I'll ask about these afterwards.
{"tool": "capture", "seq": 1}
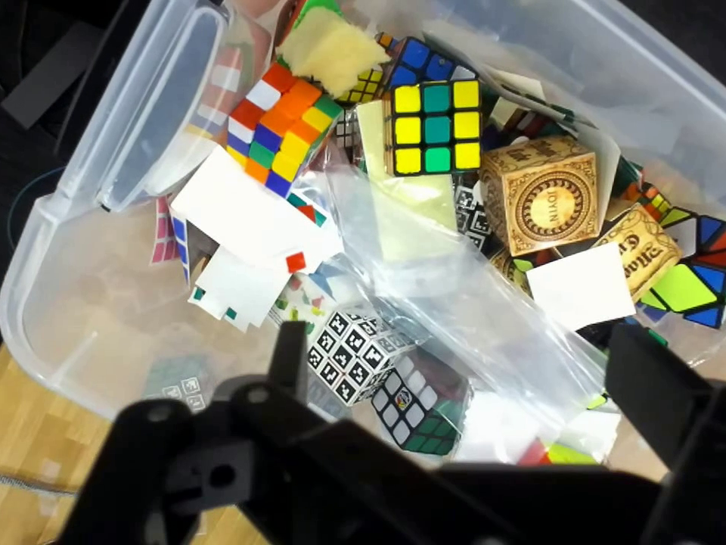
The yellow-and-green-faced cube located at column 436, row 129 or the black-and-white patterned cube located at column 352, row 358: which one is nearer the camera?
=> The yellow-and-green-faced cube
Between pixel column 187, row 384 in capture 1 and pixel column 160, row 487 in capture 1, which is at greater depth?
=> Pixel column 187, row 384 in capture 1
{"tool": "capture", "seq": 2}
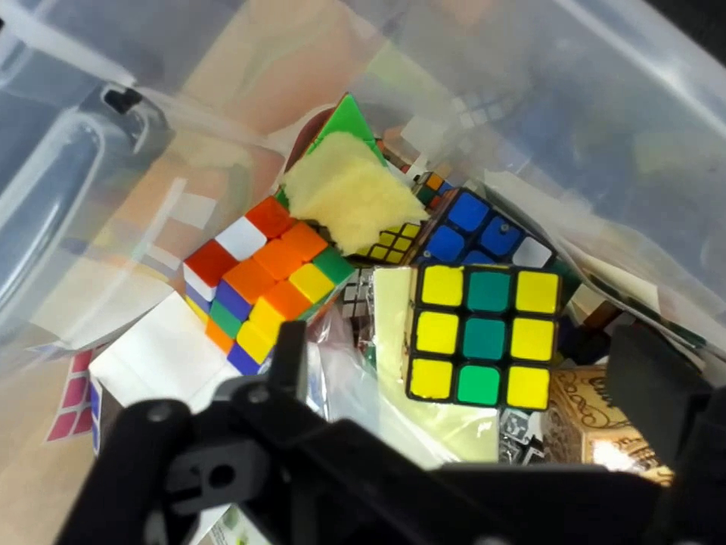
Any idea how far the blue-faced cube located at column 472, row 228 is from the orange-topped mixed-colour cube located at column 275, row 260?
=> 3.8 inches
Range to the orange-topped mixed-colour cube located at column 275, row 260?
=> 10.2 inches
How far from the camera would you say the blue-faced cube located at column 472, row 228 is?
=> 10.6 inches
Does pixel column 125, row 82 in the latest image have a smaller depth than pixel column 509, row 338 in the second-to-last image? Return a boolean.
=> True
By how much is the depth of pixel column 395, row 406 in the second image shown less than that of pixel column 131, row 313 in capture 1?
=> 3.6 inches
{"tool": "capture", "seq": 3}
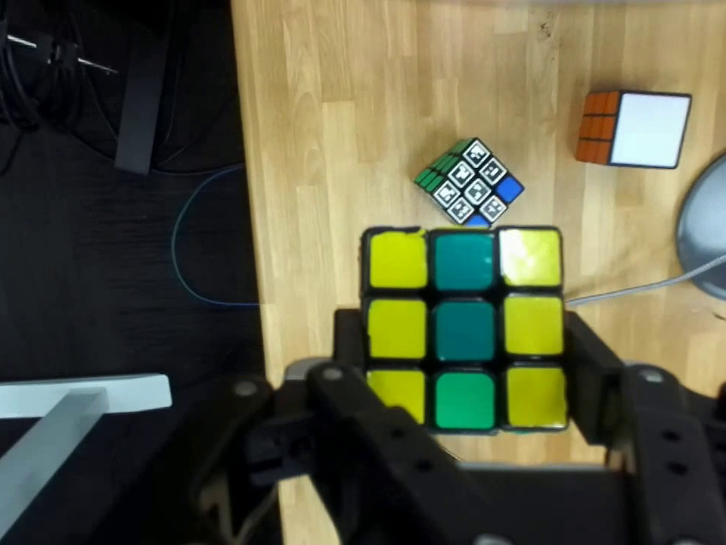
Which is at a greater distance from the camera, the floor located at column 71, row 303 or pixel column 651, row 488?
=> The floor located at column 71, row 303
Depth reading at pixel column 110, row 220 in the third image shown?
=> 47.6 inches
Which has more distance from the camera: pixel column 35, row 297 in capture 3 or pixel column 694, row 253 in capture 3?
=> Pixel column 35, row 297 in capture 3
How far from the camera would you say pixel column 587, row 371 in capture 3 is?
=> 5.5 inches
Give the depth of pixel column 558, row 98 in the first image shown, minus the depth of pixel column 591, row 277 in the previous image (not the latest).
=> 3.8 inches
